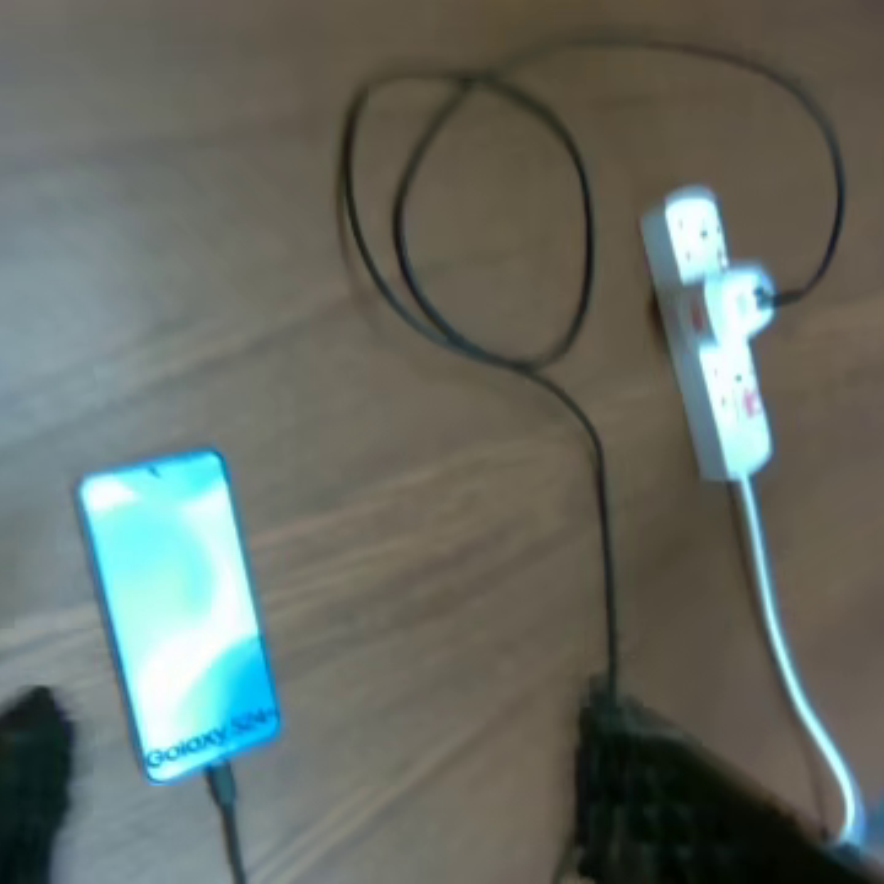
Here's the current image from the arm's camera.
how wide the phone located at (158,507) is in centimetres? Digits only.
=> 7.5
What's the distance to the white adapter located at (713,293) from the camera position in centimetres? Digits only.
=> 53.4
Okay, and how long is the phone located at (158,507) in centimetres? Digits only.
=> 15.7
